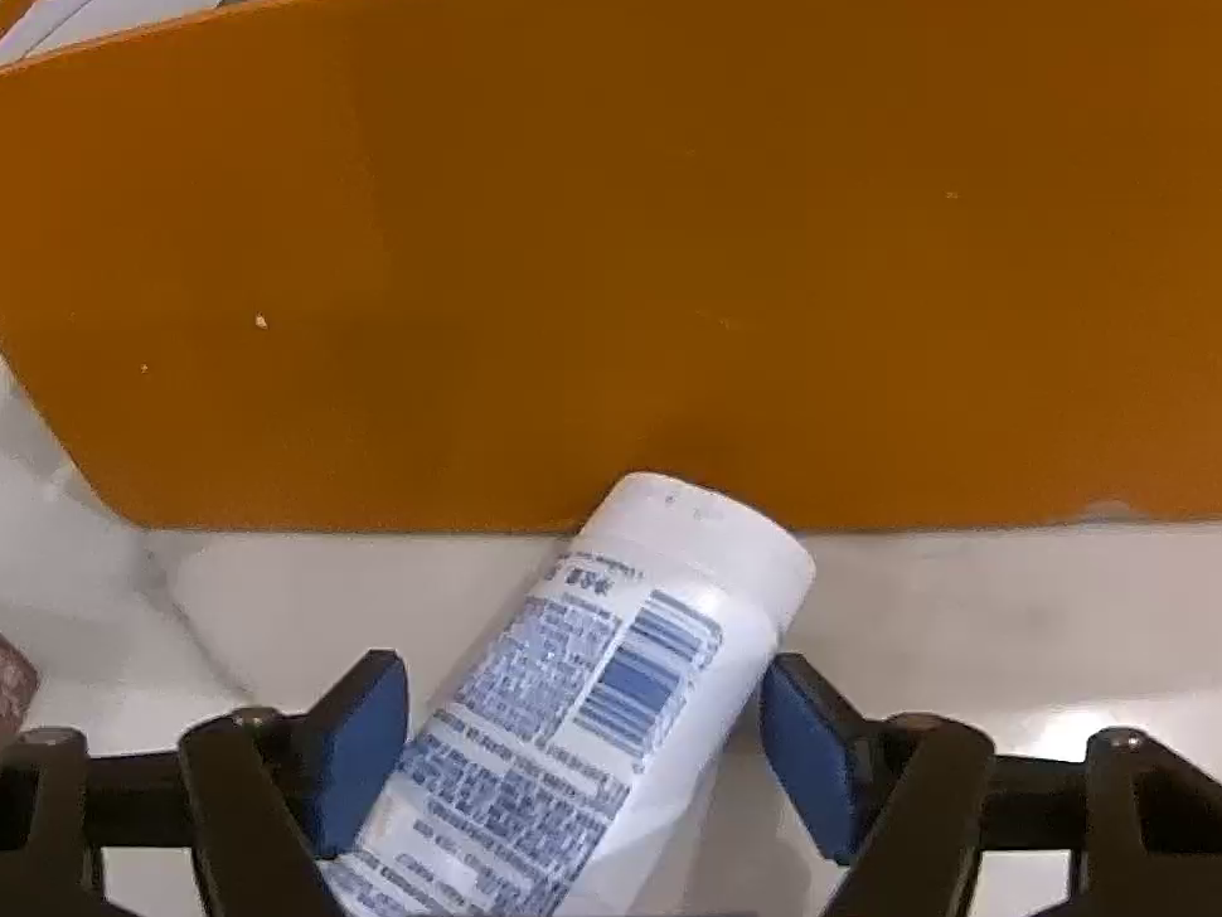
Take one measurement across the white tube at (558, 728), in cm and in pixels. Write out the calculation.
True span ≈ 4.1 cm
Opposite edges: (470, 670), (684, 812)
Span in the image = √((684 − 470)² + (812 − 670)²) = 257 px
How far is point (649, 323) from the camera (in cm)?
14.7
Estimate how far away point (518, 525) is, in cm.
19.0
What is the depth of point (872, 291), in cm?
13.8
